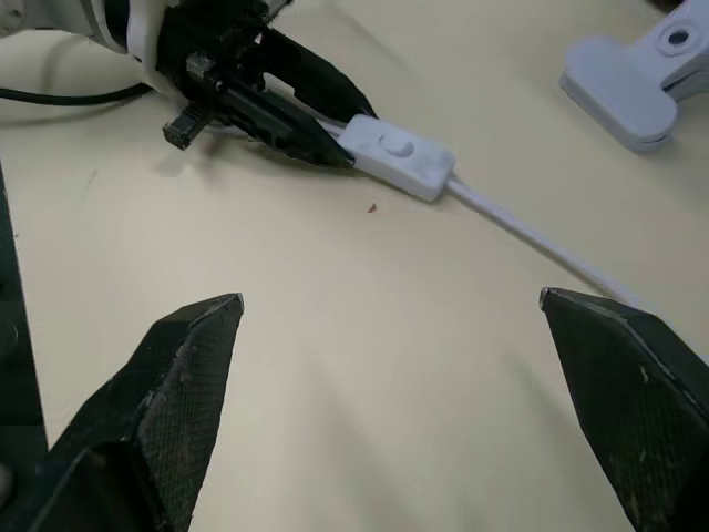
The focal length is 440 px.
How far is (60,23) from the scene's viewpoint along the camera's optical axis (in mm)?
213

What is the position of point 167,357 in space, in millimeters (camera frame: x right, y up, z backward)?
(-28, -14, -68)

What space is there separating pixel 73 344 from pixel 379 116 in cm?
19.1

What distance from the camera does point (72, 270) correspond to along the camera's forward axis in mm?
206

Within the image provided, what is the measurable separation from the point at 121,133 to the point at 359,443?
21.1 centimetres

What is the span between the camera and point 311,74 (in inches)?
9.00

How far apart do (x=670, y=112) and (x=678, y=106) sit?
33 millimetres

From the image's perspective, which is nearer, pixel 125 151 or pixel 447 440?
pixel 447 440

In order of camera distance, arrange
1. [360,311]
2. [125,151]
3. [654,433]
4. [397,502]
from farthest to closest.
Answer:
[125,151] → [360,311] → [397,502] → [654,433]

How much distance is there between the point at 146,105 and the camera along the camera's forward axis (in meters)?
0.255

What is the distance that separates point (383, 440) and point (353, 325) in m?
0.048

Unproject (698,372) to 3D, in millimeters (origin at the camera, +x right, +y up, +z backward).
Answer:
(51, -16, -63)

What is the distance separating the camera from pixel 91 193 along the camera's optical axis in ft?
0.745

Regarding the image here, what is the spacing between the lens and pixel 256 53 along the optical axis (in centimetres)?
22.4

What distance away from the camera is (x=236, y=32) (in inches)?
8.14

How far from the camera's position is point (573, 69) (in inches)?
9.66

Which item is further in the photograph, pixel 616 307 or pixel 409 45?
pixel 409 45

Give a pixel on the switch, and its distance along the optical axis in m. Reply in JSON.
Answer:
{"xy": [393, 150], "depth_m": 0.214}
